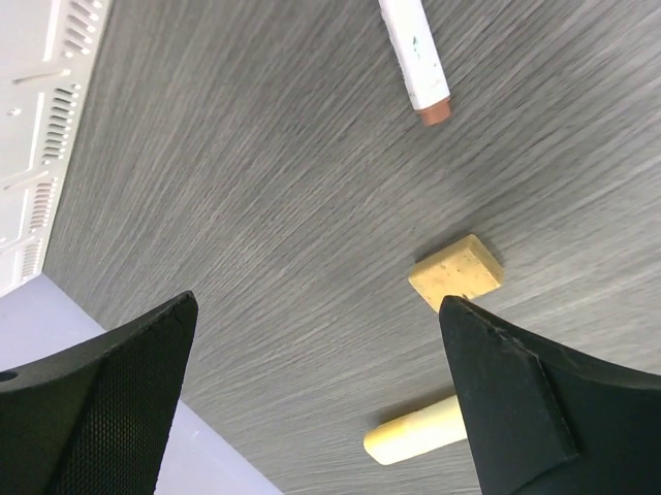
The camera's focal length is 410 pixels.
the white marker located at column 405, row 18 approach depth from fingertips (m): 0.06
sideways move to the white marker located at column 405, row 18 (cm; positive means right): 3
